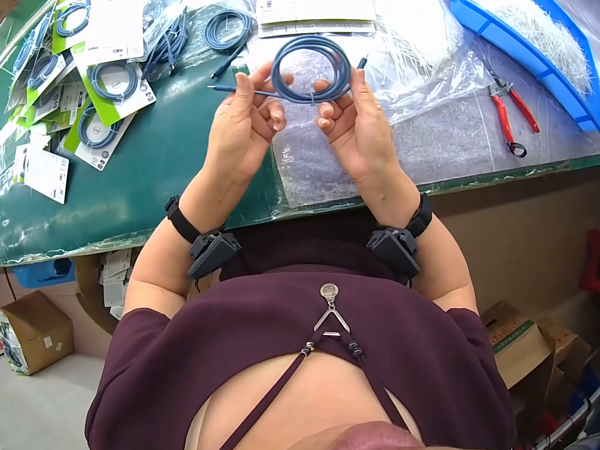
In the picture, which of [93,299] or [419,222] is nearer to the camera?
[419,222]

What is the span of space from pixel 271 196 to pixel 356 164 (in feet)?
0.440

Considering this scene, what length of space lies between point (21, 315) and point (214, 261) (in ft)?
5.798

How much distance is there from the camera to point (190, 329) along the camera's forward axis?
0.186 meters

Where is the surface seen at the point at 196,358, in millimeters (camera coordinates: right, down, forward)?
(-73, 100, 170)

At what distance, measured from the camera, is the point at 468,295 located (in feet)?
1.016

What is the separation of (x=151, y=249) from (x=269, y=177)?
18.8 cm

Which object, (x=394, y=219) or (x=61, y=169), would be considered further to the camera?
(x=61, y=169)

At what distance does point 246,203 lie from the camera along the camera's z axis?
14.79 inches

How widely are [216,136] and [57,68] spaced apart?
0.341 m

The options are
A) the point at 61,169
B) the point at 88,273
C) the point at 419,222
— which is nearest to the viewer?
the point at 419,222

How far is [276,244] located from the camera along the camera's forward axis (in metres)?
0.406

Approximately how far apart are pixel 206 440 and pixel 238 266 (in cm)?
28.2

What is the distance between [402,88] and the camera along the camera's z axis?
329mm

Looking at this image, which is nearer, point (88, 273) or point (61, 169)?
point (61, 169)

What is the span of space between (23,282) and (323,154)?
4.451 feet

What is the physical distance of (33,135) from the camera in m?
0.352

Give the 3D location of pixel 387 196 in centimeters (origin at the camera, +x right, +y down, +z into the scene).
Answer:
(9.8, -3.1, 28.8)

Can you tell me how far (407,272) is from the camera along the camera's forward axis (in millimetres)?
299

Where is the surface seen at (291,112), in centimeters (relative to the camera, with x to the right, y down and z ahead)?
(-0.7, -15.8, 35.5)

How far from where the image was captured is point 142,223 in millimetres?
392

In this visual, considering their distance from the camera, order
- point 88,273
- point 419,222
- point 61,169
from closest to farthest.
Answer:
point 419,222, point 61,169, point 88,273

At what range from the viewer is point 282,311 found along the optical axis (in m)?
0.222
